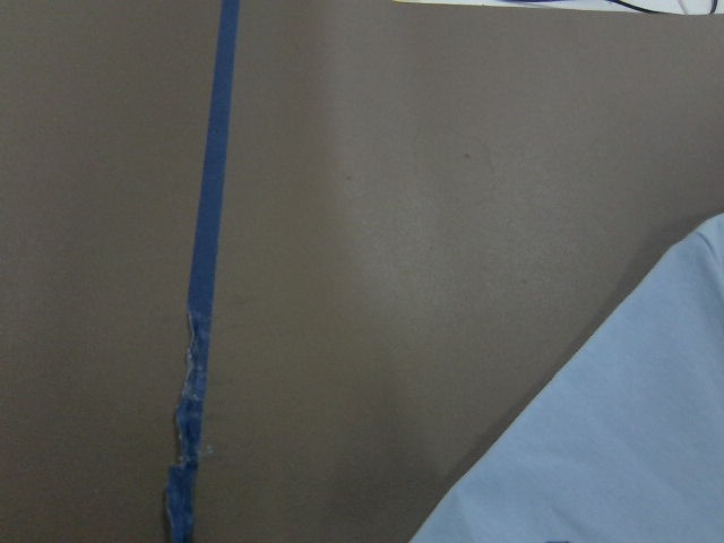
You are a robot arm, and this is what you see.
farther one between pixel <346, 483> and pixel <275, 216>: pixel <275, 216>
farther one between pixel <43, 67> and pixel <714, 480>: pixel <43, 67>
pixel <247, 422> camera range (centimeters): 19.2
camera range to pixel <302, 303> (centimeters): 21.6
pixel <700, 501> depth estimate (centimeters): 19.1
